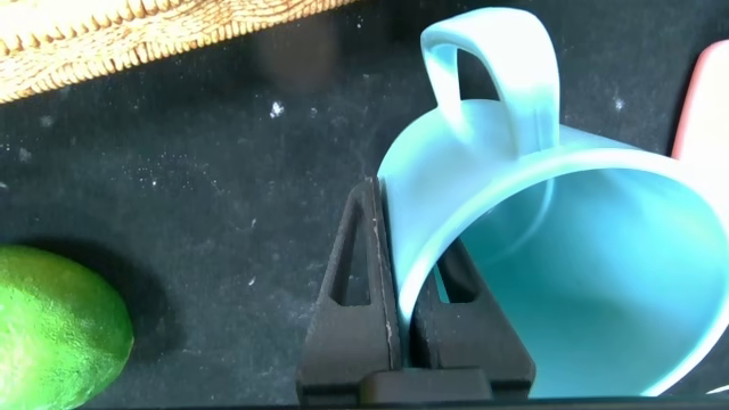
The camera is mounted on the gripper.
Query: Distance of the spot at pixel (640,330) from the lens? I need it in centimetres. Digits only.
Result: 9.7
Query: How far is the spot at pixel (686,141) from me, looking through this camera? I need it in centimetres. Digits only.
Result: 17.0
Query: Figure out the depth difference between the spot at pixel (206,49) and the closer green lemon-shaped fruit @ (51,330)
I need it in centimetres. Digits only.
Result: 2.2
Query: Please tell me the depth of the light blue mug @ (592,262) as seen from the camera. I need it in centimetres. Digits only.
Result: 11.5
Query: What is the Euclidean distance between the green lemon-shaped fruit @ (51,330) and the light blue mug @ (592,262)? I need it in centimetres. Digits only.
Result: 17.8
